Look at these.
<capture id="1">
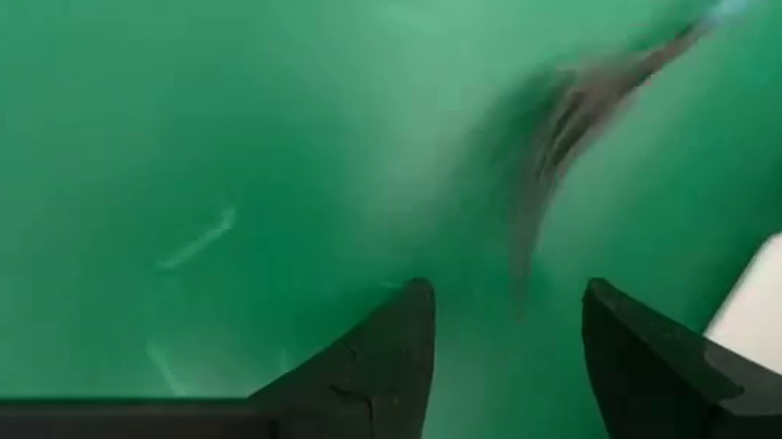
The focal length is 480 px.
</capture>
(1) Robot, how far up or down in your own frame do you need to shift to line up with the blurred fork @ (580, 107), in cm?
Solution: 3.9 cm up
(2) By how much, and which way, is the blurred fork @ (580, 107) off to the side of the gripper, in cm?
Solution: 1.7 cm to the right
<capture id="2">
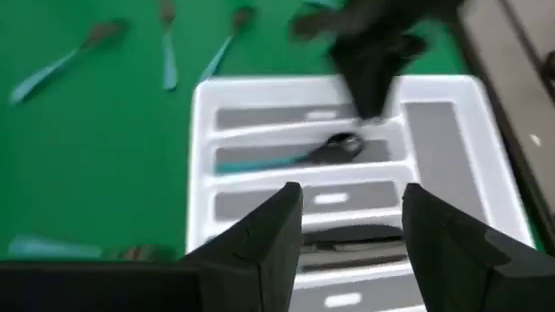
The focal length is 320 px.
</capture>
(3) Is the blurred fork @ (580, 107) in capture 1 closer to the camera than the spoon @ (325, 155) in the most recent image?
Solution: yes
